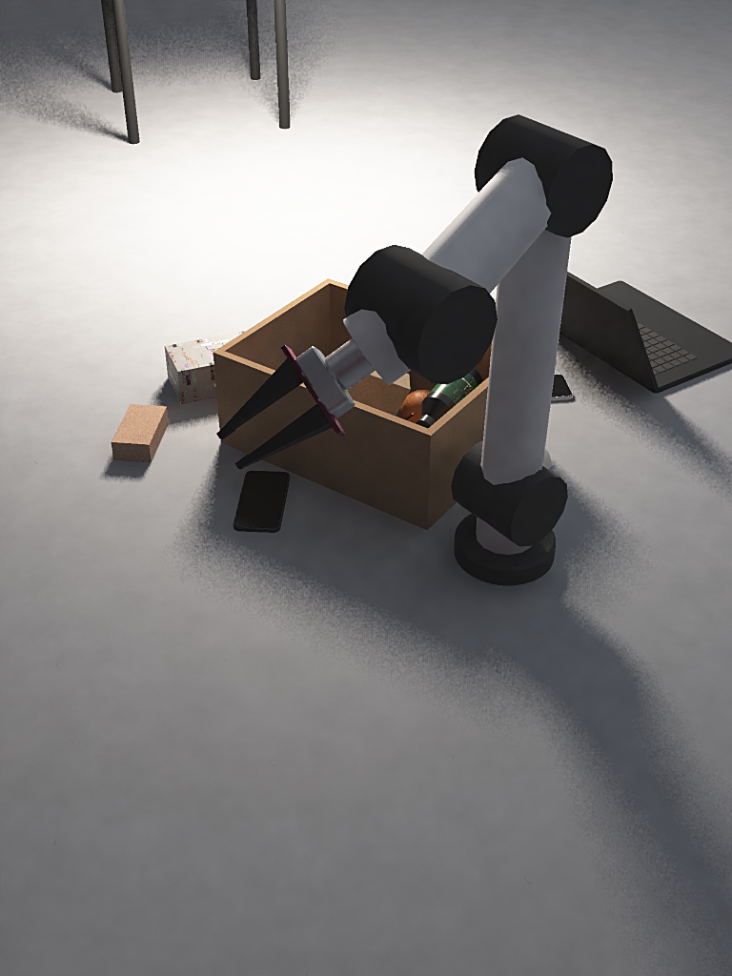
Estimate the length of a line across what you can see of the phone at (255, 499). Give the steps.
Physical span ≈ 7.0 cm
Opposite edges: (240, 497), (284, 505)
Span in the image = √((284 - 240)² + (505 - 497)²) = 45 px
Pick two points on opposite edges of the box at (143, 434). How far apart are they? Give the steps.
Physical span ≈ 7.1 cm
Opposite edges: (120, 424), (159, 441)
Span in the image = √((159 - 120)² + (441 - 424)²) = 43 px
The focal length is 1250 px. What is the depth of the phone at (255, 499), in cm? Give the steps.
Distance from the camera = focal length · physical span / span in the image = 1250 · 7.0 / 45 = 194.4 cm
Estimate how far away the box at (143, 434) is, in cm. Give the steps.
Distance from the camera = focal length · physical span / span in the image = 1250 · 7.1 / 43 = 206.4 cm
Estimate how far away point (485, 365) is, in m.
2.003
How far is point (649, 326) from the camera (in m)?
2.311
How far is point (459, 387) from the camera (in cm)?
195.4
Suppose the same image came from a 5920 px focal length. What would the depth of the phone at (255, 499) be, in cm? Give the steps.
Distance from the camera = focal length · physical span / span in the image = 5920 · 7.0 / 45 = 920.9 cm
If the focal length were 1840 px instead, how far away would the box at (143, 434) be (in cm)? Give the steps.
Distance from the camera = focal length · physical span / span in the image = 1840 · 7.1 / 43 = 303.8 cm
